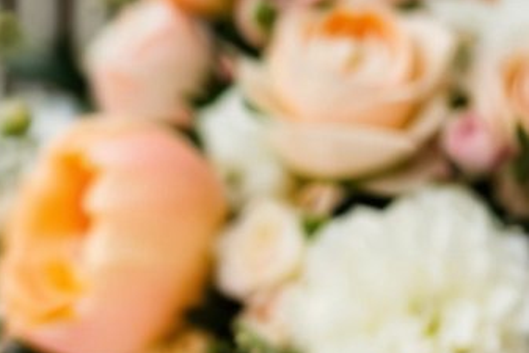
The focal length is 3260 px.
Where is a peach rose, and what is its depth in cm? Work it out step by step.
Position in the image: (107, 242)
Edges: (47, 352), (171, 129)
Size in the image = sqrt((171 - 47)^2 + (352 - 129)^2) = 255 px
Real size ≈ 8.3 cm
Distance from the camera = focal length * real size / size in the image = 3260 * 8.3 / 255 = 106.1 cm
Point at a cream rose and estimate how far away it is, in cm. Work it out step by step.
Position in the image: (352, 88)
Edges: (256, 105), (451, 61)
Size in the image = sqrt((451 - 256)^2 + (105 - 61)^2) = 200 px
Real size ≈ 6.4 cm
Distance from the camera = focal length * real size / size in the image = 3260 * 6.4 / 200 = 104.3 cm
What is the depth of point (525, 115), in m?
1.023
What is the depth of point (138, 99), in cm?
113.4
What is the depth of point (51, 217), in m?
1.065
